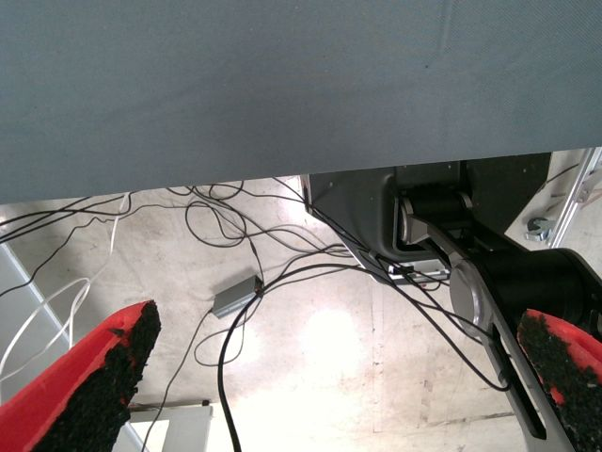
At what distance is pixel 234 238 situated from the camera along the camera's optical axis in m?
1.551

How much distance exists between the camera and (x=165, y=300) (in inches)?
68.74

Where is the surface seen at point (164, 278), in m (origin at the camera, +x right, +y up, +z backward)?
(-0.648, -0.214, -1.660)

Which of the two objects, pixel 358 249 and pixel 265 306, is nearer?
pixel 358 249

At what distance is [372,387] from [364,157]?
2.250 m

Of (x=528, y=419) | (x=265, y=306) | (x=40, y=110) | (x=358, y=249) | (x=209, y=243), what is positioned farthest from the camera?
(x=265, y=306)

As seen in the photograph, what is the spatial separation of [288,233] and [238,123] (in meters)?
1.297

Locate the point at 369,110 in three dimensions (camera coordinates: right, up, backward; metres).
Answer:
(0.042, 0.082, -0.251)

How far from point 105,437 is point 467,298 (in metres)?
0.599

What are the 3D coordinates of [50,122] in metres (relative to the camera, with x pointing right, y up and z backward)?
(-0.172, 0.072, -0.243)

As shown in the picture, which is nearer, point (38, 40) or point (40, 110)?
point (38, 40)

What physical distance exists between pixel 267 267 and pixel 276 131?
142.9cm

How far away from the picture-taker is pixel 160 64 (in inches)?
8.97

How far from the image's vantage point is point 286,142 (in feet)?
0.856

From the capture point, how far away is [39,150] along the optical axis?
9.97 inches

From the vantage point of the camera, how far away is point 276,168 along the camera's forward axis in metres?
0.272

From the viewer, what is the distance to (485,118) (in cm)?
25.8

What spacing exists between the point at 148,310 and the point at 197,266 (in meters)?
1.610

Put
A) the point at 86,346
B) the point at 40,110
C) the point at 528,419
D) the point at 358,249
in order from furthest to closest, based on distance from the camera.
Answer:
the point at 358,249 > the point at 528,419 > the point at 40,110 > the point at 86,346

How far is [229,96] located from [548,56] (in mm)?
211

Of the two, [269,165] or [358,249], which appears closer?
[269,165]

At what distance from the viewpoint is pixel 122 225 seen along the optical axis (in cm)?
148.2

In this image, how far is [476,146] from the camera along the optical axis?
270 millimetres
